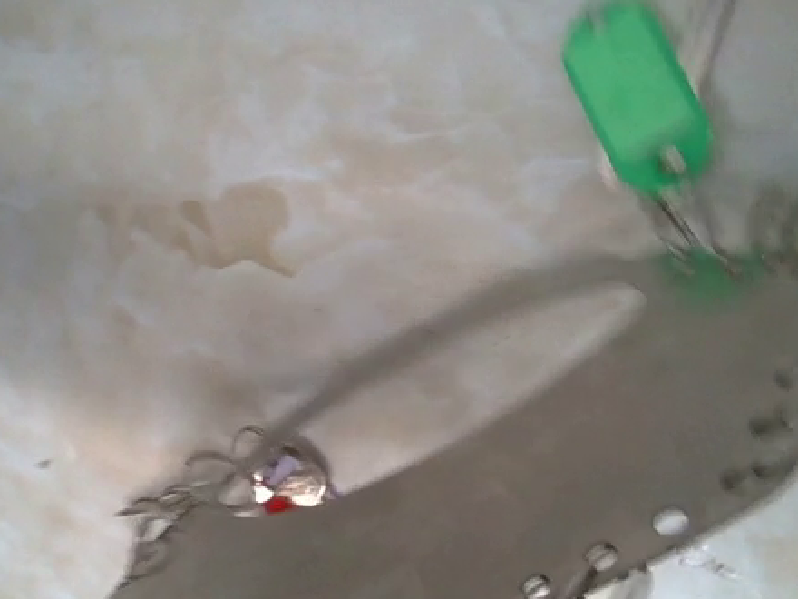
How long is the green key located at <630, 80> in reality? Maybe 46 millimeters.
Estimate how far from the lens the green key located at <630, 80> is. About 160 millimeters from the camera.
